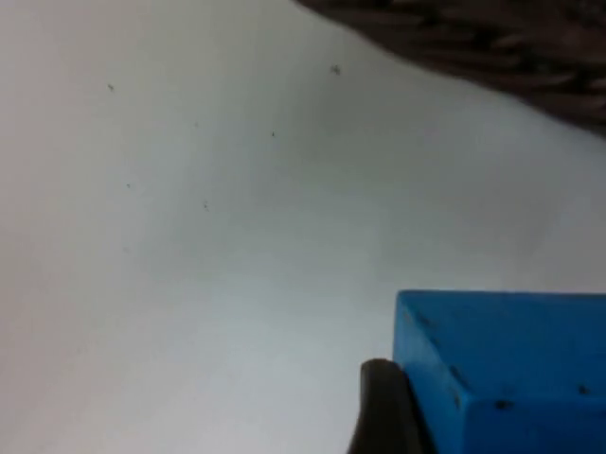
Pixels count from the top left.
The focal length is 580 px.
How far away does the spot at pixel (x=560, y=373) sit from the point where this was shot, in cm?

That's 8.2 centimetres.

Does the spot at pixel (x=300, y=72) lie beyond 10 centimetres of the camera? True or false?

True

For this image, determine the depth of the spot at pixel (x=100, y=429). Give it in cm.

Roughly 20.7 centimetres.

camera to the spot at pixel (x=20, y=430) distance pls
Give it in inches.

The depth is 8.1 inches.

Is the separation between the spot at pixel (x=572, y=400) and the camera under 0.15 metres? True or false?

True

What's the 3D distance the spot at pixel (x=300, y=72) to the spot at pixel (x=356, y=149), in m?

Around 0.032 metres, point to point.

